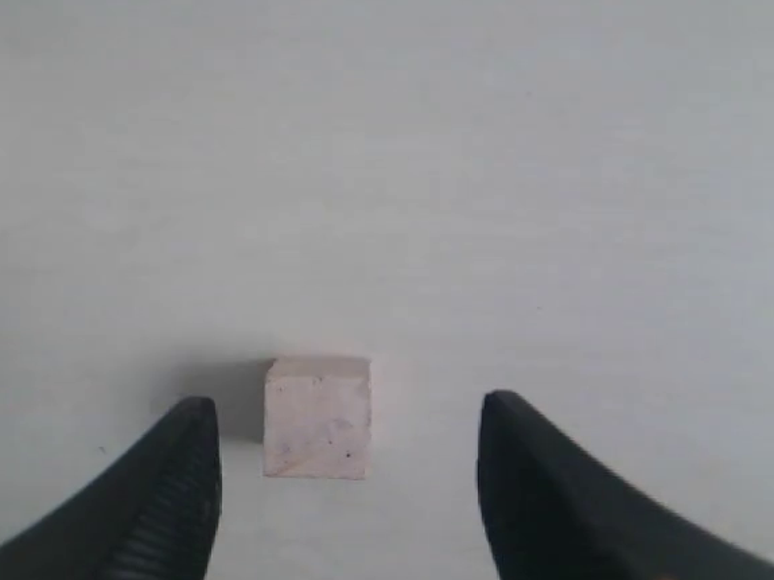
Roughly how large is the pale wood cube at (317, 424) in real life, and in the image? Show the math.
Actual size ≈ 4.8 cm
Endpoints: (317, 357), (317, 477)
Size in pixels = 477 - 357 = 120 px
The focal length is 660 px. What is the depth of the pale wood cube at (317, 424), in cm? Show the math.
Distance from the camera = focal length × actual size / size in pixels = 660 × 4.8 / 120 = 26.4 cm
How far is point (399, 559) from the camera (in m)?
0.286
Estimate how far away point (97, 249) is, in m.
0.290
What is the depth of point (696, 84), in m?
0.283
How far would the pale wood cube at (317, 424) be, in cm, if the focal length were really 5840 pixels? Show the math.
Distance from the camera = focal length × actual size / size in pixels = 5840 × 4.8 / 120 = 233.6 cm
